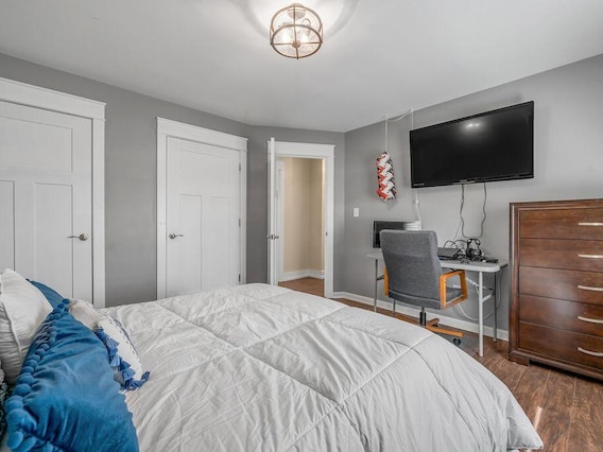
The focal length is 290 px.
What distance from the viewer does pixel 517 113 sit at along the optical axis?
242cm

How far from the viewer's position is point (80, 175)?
8.25 ft

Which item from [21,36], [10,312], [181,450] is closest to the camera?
[181,450]

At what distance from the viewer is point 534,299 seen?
7.21 ft

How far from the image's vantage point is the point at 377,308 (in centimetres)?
368

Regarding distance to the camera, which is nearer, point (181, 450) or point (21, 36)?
point (181, 450)

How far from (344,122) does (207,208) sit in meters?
2.01

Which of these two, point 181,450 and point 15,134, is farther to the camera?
point 15,134

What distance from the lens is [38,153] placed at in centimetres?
233

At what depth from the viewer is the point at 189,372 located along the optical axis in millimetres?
964

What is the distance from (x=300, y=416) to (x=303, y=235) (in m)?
4.85

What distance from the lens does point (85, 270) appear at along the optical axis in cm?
254

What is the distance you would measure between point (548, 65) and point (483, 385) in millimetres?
2639

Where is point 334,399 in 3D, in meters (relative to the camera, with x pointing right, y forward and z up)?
(0.10, 0.84, -0.51)

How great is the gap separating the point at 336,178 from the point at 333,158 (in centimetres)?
28

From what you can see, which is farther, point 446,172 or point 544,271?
point 446,172

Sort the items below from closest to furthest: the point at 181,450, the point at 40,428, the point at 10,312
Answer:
1. the point at 40,428
2. the point at 181,450
3. the point at 10,312

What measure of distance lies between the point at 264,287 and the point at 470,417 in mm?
1347

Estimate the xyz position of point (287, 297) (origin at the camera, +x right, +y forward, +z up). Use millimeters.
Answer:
(-89, 1787, -446)

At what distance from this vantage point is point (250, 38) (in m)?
1.98

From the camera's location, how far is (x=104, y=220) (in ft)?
8.69

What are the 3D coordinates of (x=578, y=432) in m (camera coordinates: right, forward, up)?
(1.49, 1.55, -1.11)

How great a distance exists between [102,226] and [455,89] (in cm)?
357
